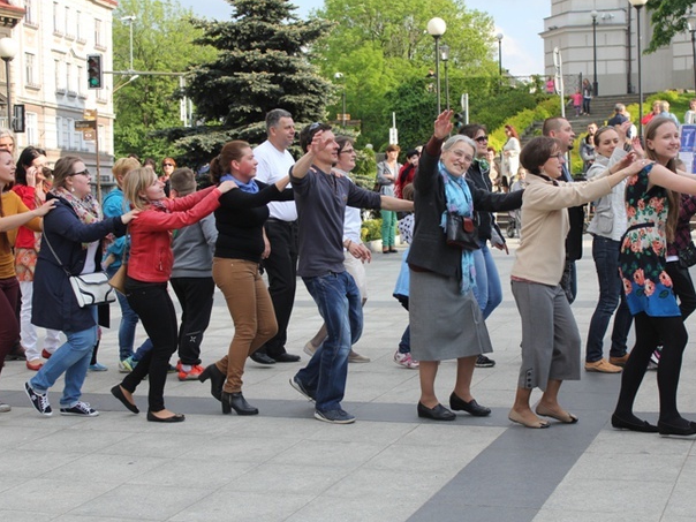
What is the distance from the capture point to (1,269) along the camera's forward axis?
28.2ft

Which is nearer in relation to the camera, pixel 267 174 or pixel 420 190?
pixel 420 190

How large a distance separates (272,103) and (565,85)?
26.4m

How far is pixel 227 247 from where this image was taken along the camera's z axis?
7995 millimetres

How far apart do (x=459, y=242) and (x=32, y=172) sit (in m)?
4.37

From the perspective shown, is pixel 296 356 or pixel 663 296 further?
pixel 296 356

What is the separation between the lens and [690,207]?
8.42 m

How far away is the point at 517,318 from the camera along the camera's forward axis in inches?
498

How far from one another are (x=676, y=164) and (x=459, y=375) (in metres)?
1.97

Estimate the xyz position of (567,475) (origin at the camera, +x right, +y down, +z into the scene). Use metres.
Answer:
(1.16, 1.13, 6.10)

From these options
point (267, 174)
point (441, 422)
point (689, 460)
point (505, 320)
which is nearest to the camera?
point (689, 460)

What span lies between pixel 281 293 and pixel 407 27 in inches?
2669

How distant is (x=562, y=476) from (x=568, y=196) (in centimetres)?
173

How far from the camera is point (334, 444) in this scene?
7.08 meters

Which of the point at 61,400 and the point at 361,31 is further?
the point at 361,31

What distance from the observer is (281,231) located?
10.1 meters

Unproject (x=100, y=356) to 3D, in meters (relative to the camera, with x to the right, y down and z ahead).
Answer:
(-2.36, 0.91, 11.12)

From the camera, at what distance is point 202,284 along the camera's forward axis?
31.6 ft

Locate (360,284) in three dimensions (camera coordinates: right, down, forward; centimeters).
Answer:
(10, 20, 984)

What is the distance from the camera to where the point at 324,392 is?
25.4ft

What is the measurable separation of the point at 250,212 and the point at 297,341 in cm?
380

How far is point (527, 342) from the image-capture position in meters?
7.22

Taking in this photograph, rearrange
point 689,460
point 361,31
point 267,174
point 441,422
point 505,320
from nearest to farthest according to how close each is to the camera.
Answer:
1. point 689,460
2. point 441,422
3. point 267,174
4. point 505,320
5. point 361,31
